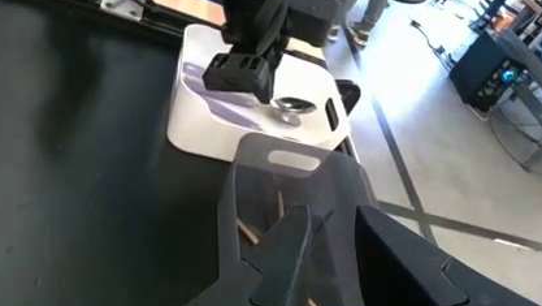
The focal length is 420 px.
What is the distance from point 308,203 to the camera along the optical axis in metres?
0.48

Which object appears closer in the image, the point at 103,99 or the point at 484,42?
the point at 103,99

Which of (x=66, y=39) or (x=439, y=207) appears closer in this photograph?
(x=66, y=39)

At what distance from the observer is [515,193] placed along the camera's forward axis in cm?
255.3

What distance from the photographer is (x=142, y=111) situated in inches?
19.42

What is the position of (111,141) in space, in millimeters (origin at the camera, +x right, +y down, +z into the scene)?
(-161, -12, 443)

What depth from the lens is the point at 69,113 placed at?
448 millimetres

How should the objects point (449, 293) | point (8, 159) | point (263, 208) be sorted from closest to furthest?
point (449, 293), point (8, 159), point (263, 208)

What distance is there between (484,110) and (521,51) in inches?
20.30

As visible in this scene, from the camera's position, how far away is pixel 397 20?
4.11 metres

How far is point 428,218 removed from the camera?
6.530 ft

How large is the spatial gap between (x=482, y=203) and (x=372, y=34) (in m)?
1.84

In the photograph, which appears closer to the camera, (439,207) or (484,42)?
(439,207)

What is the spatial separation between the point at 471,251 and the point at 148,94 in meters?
1.88

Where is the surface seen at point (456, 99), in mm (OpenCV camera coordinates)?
(1480, -423, 3257)

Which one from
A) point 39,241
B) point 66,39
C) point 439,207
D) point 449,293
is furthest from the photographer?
point 439,207

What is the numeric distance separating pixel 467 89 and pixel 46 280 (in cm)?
348.6

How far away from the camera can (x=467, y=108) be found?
10.533 ft

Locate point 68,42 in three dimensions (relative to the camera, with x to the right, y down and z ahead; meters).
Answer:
(-0.243, -0.133, 0.529)

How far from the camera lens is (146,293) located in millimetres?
342

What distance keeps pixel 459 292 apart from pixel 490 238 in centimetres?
233.5

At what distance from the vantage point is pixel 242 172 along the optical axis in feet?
1.41

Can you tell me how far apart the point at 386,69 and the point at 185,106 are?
115.62 inches
